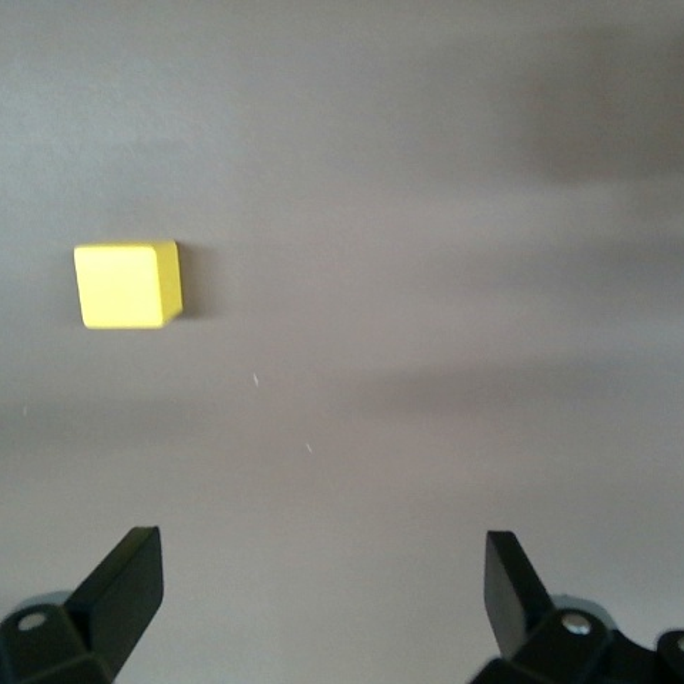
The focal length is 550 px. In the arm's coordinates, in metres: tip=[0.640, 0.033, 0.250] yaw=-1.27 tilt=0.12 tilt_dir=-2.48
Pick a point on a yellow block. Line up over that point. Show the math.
Yellow block: pixel (128, 281)
Spot straight below the gripper: (332, 348)
Gap right in the image ~ -0.123 m
Gap up in the image ~ 0.058 m
Image right, in the arm's axes = (cos(yaw), sin(yaw)) = (cos(-1.27), sin(-1.27)) = (0.296, -0.955)
Image up, in the arm's axes = (-sin(yaw), cos(yaw)) = (0.955, 0.296)
Move = gap right * image right + gap up * image up = -0.123 * (0.296, -0.955) + 0.058 * (0.955, 0.296) = (0.019, 0.135) m
Goal = tip + move = (0.640, 0.033) + (0.019, 0.135) = (0.659, 0.168) m
Length of the move = sqrt(0.019**2 + 0.135**2) = 0.136 m
Lined up before moving (within 0.02 m)? 0.136 >= 0.02, so no
